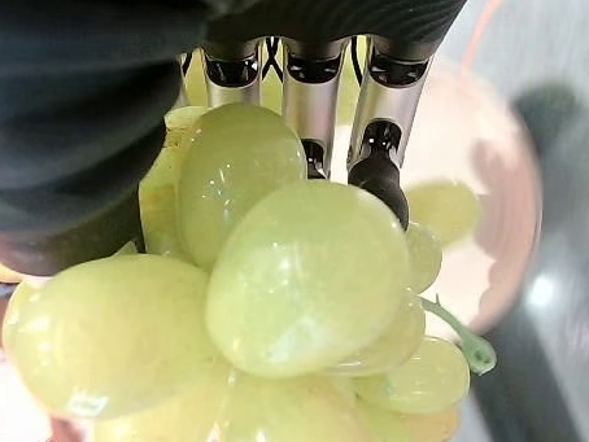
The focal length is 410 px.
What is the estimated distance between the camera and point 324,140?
0.128m

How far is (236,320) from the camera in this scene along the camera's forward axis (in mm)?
63

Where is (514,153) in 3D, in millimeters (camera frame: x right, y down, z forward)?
(132, -40, 262)

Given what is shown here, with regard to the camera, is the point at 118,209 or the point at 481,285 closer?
the point at 118,209

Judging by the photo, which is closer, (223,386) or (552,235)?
(223,386)

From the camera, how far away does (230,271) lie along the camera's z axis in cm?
6.5

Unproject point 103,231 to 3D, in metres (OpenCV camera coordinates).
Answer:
(-0.031, 0.002, 0.065)

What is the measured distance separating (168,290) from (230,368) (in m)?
0.018

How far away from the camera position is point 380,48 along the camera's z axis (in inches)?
3.80

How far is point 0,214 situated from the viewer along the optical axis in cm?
5.3

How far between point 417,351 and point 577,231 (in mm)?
223

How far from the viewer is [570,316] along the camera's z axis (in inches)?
10.47

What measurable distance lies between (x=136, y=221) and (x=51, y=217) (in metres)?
0.020

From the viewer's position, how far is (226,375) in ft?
0.231

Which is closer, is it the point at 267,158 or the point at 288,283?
the point at 288,283

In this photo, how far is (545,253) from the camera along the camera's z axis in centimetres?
27.2

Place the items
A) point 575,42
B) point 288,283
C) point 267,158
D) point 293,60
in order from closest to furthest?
point 288,283 → point 267,158 → point 293,60 → point 575,42

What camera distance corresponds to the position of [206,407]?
0.068 metres

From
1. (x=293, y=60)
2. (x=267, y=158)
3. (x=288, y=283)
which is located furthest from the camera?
(x=293, y=60)

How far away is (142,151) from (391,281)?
4.3 cm

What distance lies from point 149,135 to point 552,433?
0.332m

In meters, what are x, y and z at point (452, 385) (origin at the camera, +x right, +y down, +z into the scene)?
(0.038, 0.040, 0.097)

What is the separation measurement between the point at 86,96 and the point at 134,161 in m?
0.013
